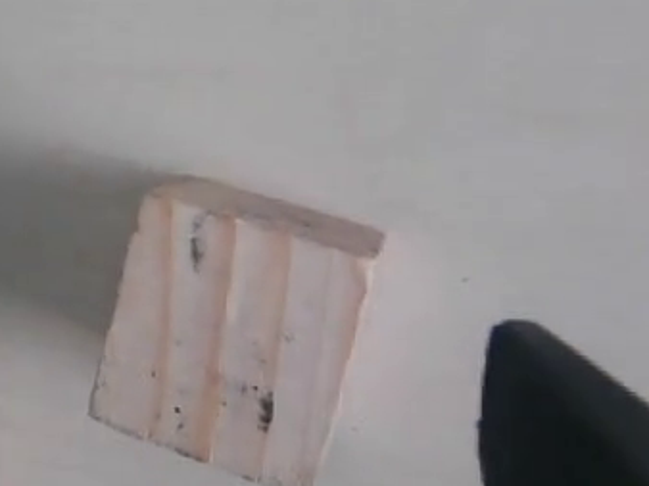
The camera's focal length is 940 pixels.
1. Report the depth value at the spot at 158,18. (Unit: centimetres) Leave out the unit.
23.9
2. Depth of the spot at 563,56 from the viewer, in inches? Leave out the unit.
8.9
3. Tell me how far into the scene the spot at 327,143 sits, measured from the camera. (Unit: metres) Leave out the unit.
0.237
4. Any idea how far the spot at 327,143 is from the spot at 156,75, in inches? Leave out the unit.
1.9
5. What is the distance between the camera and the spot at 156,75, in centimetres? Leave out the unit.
24.1
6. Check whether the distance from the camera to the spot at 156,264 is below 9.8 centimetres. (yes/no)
no
